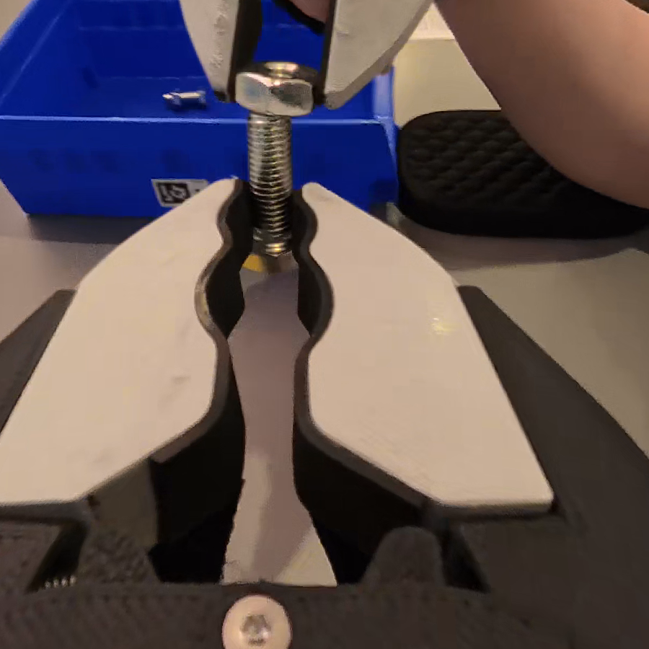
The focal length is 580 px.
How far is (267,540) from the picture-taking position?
1.016ft

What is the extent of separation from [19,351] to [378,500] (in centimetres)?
5.3

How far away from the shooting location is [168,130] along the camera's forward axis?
33.7 centimetres

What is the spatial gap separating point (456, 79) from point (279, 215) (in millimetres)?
453

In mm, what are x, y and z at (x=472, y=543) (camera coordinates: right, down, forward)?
(15, 22, 67)

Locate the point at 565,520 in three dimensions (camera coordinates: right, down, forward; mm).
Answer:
(25, 20, 69)

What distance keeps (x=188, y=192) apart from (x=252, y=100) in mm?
300

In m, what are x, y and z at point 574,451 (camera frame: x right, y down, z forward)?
(0.029, 0.014, 0.076)

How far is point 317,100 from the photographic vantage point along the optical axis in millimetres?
113

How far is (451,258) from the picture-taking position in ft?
1.331

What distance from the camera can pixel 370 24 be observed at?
0.110 m

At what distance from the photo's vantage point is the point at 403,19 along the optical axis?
113mm

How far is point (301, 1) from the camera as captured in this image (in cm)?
18.2

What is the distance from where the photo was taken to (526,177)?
421 millimetres

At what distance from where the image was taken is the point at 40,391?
0.076 meters
